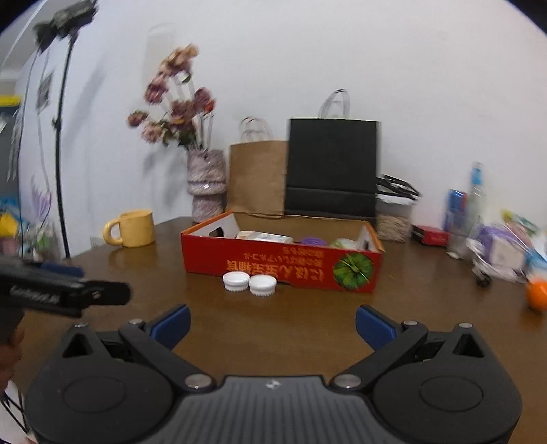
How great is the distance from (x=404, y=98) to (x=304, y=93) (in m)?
0.318

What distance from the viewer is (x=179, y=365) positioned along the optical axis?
62 mm

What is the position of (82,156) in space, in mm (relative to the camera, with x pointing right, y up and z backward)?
(-1103, 517, -1086)

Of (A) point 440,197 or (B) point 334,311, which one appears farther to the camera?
(A) point 440,197

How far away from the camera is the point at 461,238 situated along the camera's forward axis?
1.737 feet

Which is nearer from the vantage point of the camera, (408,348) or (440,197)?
(408,348)

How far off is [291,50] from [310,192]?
1.667 ft

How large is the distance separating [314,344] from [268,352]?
52mm

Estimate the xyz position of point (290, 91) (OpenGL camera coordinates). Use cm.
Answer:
(5.0, 50.1, -70.7)

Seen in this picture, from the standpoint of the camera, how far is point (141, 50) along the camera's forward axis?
802 mm

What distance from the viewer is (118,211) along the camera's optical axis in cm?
108.7

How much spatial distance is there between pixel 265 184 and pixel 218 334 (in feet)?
1.817

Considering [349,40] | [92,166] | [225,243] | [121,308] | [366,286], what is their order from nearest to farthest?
[121,308]
[366,286]
[225,243]
[349,40]
[92,166]

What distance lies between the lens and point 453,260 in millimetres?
508

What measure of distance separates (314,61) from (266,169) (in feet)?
1.325

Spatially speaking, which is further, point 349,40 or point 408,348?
point 349,40

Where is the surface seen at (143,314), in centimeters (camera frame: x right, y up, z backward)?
(-17.6, -9.1, -30.2)

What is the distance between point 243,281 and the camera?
0.376m

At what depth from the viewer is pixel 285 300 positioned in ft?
1.165

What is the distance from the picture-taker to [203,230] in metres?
0.483

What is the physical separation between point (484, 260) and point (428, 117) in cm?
45.6

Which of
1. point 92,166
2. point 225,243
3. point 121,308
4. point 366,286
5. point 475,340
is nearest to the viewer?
point 475,340

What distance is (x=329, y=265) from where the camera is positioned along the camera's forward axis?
368 millimetres
